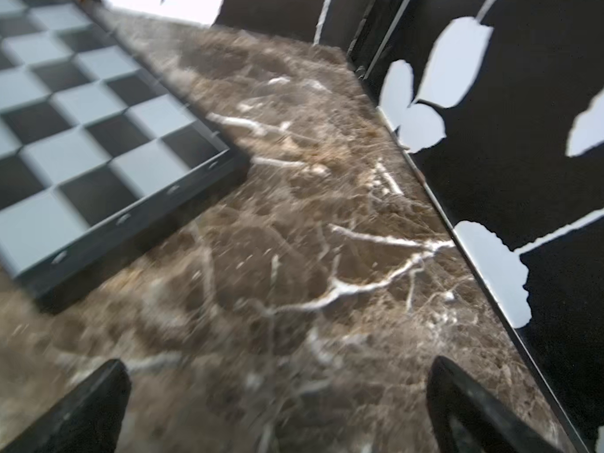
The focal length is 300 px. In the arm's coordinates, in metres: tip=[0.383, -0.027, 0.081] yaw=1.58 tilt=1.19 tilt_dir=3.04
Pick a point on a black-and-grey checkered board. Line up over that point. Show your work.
Black-and-grey checkered board: at (36, 115)
Where the gripper would land: (235, 408)
Error right in the picture ≈ -0.132 m
Error up in the picture ≈ 0.121 m
Picture right, in the arm's axes = (cos(yaw), sin(yaw)) = (cos(1.58), sin(1.58)) = (-0.009, 1.000)
Picture up, in the arm's axes = (-sin(yaw), cos(yaw)) = (-1.000, -0.009)
Move = error right * picture right + error up * picture up = -0.132 * (-0.009, 1.000) + 0.121 * (-1.000, -0.009) = (-0.120, -0.133) m
Goal = tip + move = (0.383, -0.027) + (-0.120, -0.133) = (0.263, -0.160) m
Distance to move = sqrt((-0.120)^2 + (-0.133)^2) = 0.179 m
Already lined up (within 0.02 m)? 0.179 >= 0.02, so no
